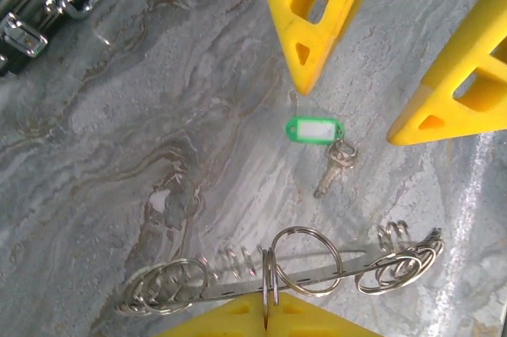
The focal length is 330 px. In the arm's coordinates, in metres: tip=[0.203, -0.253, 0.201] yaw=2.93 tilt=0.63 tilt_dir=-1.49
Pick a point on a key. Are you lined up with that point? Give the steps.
Key: pixel (327, 179)
Going straight down, the gripper lands at: (310, 264)
Error right in the image ≈ 0.016 m
Error up in the image ≈ 0.070 m
Image right, in the arm's axes = (cos(yaw), sin(yaw)) = (cos(2.93), sin(2.93)) = (-0.978, 0.210)
Image up, in the arm's axes = (-sin(yaw), cos(yaw)) = (-0.210, -0.978)
Move = error right × image right + error up × image up = 0.016 × (-0.978, 0.210) + 0.070 × (-0.210, -0.978) = (-0.030, -0.065) m
Goal = tip + move = (0.203, -0.253) + (-0.030, -0.065) = (0.173, -0.318) m
Distance to move = √((-0.030)² + (-0.065)²) = 0.072 m
Lined up (within 0.02 m)? 0.072 ≥ 0.02, so no
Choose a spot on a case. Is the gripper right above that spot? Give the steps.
Case: pixel (18, 18)
Going straight down, the gripper lands at: (310, 264)
Error right in the image ≈ -0.253 m
Error up in the image ≈ 0.218 m
Image right, in the arm's axes = (cos(yaw), sin(yaw)) = (cos(2.93), sin(2.93)) = (-0.978, 0.210)
Image up, in the arm's axes = (-sin(yaw), cos(yaw)) = (-0.210, -0.978)
Move = error right × image right + error up × image up = -0.253 × (-0.978, 0.210) + 0.218 × (-0.210, -0.978) = (0.202, -0.266) m
Goal = tip + move = (0.203, -0.253) + (0.202, -0.266) = (0.405, -0.519) m
Distance to move = √(0.202² + (-0.266)²) = 0.334 m
Lined up (within 0.02 m)? 0.334 ≥ 0.02, so no
